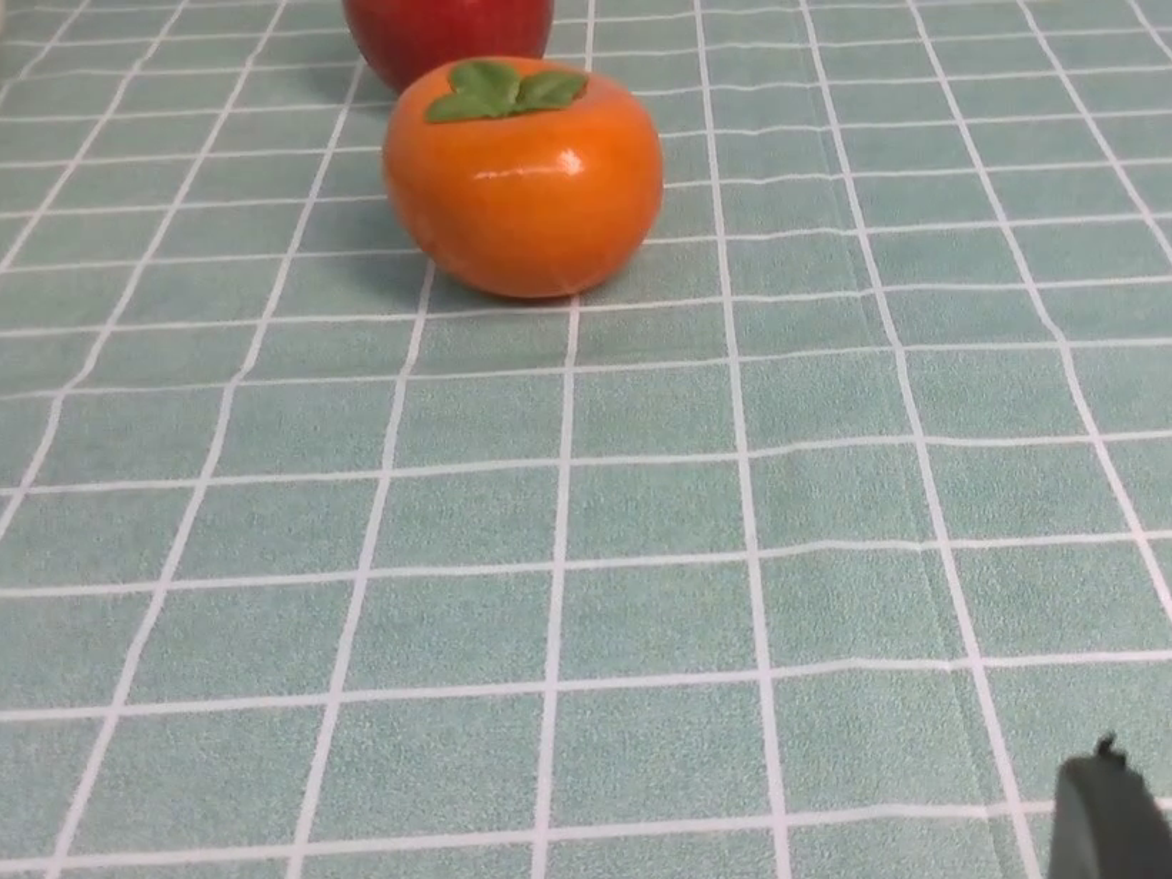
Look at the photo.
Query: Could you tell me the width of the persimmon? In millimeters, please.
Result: Probably around 89mm.
